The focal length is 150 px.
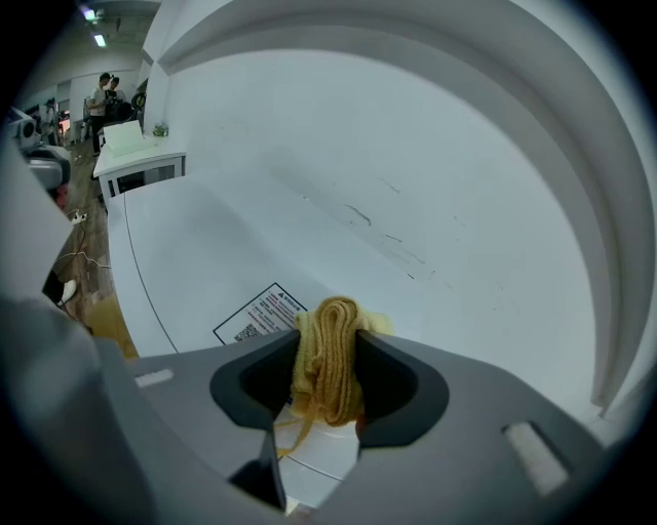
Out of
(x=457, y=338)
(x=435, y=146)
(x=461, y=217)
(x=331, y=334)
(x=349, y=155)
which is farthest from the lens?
(x=457, y=338)

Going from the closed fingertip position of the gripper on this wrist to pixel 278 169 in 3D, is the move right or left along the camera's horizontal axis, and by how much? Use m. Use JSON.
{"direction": "left", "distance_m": 0.143}

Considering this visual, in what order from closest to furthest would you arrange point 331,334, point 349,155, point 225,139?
point 331,334, point 349,155, point 225,139

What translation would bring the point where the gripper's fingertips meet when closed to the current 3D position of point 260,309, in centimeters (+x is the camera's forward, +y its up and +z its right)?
(1.1, 1.1, -4.8)

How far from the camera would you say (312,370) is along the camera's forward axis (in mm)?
76

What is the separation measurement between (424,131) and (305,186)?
0.32m

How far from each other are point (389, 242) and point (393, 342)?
12.94 inches

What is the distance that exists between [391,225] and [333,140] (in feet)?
0.82

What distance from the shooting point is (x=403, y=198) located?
31.1cm

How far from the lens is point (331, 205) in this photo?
0.40 meters

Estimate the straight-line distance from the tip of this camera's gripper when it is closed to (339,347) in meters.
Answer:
0.03

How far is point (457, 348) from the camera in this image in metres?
0.38

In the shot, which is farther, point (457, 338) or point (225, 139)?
point (225, 139)

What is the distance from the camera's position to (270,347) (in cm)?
7.0

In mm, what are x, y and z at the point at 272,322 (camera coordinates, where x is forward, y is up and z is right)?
(115, -51, -44)

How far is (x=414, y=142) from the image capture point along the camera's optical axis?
251 millimetres

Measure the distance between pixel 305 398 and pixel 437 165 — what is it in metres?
0.40

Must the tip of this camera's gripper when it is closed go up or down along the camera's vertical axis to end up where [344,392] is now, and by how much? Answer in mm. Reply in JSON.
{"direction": "down", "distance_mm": 23}

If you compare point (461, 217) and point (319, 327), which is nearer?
point (319, 327)

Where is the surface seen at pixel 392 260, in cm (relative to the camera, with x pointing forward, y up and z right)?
(38.2, -0.7, 16.8)

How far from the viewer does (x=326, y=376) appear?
0.247 ft

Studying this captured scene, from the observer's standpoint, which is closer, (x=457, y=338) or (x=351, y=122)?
(x=351, y=122)

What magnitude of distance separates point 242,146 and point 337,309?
0.65m

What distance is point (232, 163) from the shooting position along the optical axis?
51.1cm

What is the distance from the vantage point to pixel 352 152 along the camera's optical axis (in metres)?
0.32

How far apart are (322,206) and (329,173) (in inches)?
3.49

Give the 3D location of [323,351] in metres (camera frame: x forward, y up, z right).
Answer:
(0.082, -0.054, -0.002)
